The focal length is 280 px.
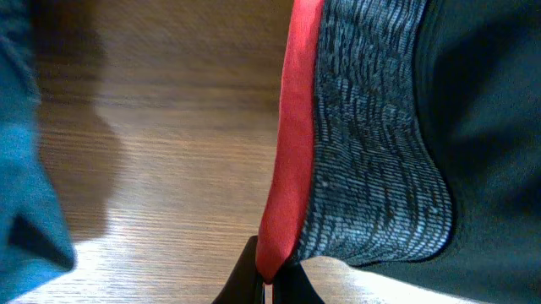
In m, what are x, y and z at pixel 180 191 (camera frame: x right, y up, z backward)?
(-0.050, -0.021, -0.152)

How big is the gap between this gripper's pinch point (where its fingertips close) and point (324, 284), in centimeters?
10.7

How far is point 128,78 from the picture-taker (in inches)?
5.16

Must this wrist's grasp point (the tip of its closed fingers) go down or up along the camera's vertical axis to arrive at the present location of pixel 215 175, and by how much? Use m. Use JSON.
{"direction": "up", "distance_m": 0.021}

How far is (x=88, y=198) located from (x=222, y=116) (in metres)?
0.09

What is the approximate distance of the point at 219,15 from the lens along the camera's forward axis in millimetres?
125

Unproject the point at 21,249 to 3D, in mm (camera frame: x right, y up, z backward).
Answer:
(-112, -43, -122)

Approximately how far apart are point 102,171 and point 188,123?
0.177 ft

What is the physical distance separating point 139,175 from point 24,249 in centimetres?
5.7

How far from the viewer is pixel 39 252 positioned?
130mm

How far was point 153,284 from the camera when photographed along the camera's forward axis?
171 mm

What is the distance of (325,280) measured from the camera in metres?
0.18

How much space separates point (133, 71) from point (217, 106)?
1.67 inches

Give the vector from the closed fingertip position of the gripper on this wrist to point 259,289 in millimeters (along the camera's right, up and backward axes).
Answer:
(-2, 2, 32)

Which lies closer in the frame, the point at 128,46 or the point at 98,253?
the point at 128,46

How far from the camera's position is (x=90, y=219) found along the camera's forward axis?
0.505 ft

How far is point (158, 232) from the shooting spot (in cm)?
16.0

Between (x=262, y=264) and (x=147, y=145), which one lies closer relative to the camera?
(x=262, y=264)

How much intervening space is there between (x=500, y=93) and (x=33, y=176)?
0.24m

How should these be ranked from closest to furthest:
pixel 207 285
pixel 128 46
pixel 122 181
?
pixel 128 46, pixel 122 181, pixel 207 285

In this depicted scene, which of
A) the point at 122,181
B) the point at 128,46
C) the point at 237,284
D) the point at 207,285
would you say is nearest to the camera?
the point at 237,284

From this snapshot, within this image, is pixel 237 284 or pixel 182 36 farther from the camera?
pixel 182 36

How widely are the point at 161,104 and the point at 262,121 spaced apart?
5.1 centimetres

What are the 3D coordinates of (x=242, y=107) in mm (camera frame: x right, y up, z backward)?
(-14, 23, -140)

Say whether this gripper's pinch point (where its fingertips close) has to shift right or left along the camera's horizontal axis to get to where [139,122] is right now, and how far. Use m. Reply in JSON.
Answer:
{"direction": "left", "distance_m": 0.065}

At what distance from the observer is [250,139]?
0.477ft

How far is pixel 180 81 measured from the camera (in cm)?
13.3
